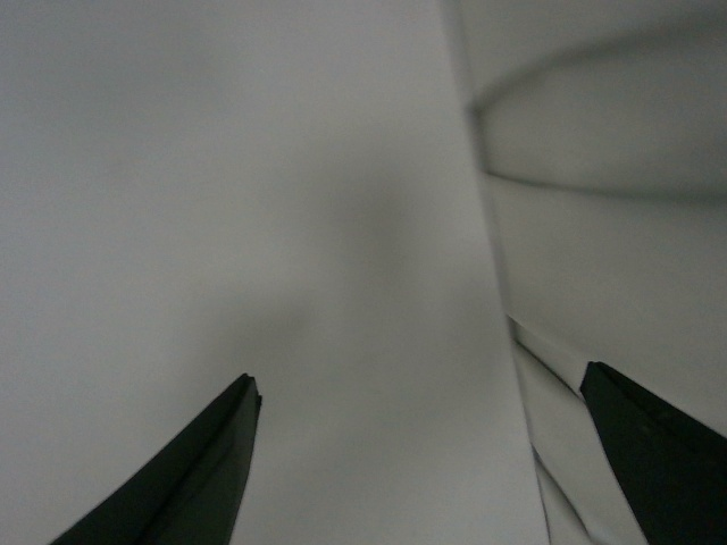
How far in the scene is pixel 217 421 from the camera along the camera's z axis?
8.4cm

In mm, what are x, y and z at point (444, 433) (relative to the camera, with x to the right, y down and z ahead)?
(50, 95, 277)

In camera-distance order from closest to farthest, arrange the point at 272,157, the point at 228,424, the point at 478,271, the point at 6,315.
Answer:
1. the point at 228,424
2. the point at 6,315
3. the point at 272,157
4. the point at 478,271

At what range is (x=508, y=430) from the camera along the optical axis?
0.311 metres

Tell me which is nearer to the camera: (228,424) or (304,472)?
(228,424)

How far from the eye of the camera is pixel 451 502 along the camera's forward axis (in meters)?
0.290

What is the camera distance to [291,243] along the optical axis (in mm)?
204

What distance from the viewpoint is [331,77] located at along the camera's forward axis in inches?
7.96

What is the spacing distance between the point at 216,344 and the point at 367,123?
4.85 inches

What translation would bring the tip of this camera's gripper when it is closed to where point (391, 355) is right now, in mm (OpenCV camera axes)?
(7, 20, 144)

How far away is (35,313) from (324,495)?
0.517ft

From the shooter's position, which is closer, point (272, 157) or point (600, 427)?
point (600, 427)

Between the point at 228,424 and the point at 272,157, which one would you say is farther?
the point at 272,157

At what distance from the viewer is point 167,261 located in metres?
0.177

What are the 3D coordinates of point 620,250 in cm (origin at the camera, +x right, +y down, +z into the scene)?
(11.3, -1.2, 19.8)

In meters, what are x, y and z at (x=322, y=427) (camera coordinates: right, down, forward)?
(-0.021, 0.075, 0.227)

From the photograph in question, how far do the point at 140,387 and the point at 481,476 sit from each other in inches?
8.96

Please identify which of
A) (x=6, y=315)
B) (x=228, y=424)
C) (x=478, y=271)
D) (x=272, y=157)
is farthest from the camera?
(x=478, y=271)

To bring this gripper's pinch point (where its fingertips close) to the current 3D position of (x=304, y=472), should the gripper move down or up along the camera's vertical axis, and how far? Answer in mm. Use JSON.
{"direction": "down", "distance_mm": 75}

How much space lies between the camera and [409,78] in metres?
0.225

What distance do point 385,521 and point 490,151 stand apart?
0.731 ft

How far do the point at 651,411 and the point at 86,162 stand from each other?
179 mm

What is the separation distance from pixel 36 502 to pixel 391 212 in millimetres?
189

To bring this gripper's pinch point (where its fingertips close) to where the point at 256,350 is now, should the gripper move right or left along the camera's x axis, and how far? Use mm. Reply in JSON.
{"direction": "left", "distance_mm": 56}

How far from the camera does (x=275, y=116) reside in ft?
0.627

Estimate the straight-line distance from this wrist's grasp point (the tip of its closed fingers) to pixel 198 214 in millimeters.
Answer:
119

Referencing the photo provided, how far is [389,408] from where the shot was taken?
0.250 m
